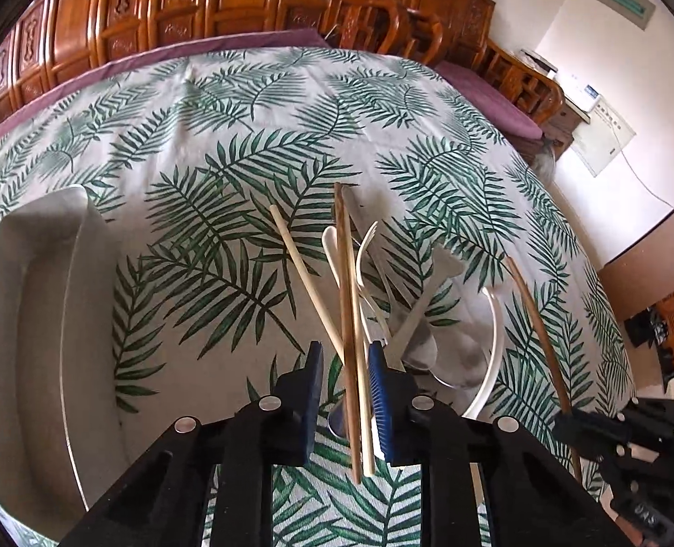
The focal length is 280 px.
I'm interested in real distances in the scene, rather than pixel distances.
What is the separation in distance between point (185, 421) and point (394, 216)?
20.4 centimetres

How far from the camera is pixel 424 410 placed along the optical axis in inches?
2.80

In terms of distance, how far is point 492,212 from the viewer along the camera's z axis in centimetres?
26.2

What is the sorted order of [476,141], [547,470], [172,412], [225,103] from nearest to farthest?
[547,470], [172,412], [225,103], [476,141]

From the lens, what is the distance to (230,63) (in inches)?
12.59

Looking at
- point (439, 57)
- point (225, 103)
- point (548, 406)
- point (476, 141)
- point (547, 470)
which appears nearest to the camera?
point (547, 470)

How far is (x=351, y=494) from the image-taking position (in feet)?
0.398

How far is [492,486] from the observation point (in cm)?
4.9

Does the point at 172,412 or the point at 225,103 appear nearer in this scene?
the point at 172,412

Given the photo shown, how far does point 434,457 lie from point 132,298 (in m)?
0.183

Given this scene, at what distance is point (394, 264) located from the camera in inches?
7.88

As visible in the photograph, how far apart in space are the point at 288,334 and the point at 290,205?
3.85 inches

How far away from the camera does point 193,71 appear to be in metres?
0.295

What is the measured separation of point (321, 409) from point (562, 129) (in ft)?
5.632

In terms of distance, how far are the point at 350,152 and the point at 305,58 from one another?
0.279 m

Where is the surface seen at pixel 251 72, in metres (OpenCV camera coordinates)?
(-0.123, -0.283, 0.308)

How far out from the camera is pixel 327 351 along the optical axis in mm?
160

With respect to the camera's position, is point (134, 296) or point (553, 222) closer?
point (134, 296)

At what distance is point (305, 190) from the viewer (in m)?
0.216

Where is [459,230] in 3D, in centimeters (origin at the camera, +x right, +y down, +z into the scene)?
(11.0, -3.9, 23.4)

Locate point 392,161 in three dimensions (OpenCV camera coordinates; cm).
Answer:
(5.4, -11.2, 26.0)

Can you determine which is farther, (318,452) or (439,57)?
(439,57)

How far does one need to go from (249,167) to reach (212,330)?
13.9cm
